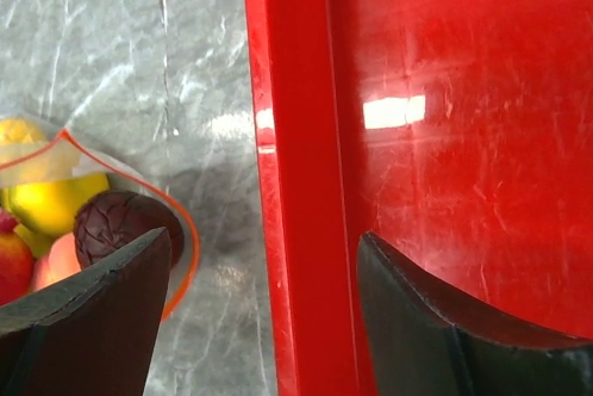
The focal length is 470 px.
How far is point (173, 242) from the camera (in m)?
0.302
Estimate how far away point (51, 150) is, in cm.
37.3
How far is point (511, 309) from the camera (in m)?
0.258
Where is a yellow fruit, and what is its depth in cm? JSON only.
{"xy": [47, 208], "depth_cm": 33.4}
